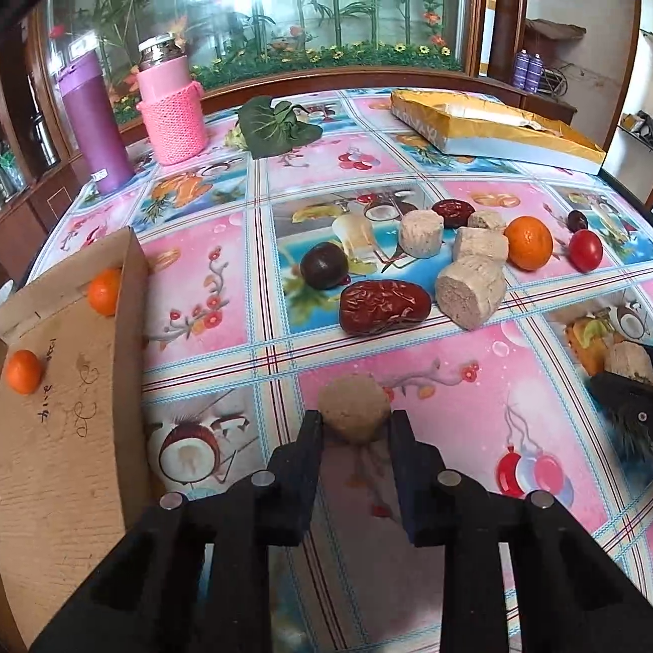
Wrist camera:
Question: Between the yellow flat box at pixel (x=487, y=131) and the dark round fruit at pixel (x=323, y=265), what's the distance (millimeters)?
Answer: 258

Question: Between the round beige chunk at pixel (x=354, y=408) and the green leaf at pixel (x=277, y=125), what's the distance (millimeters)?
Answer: 322

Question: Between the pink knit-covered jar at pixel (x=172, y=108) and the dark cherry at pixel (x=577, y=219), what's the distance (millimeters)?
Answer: 450

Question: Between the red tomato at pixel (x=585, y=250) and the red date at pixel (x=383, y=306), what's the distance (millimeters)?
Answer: 166

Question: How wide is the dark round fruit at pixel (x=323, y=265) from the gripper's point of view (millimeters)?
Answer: 27

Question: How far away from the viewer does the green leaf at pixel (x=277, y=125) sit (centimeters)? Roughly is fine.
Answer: 28

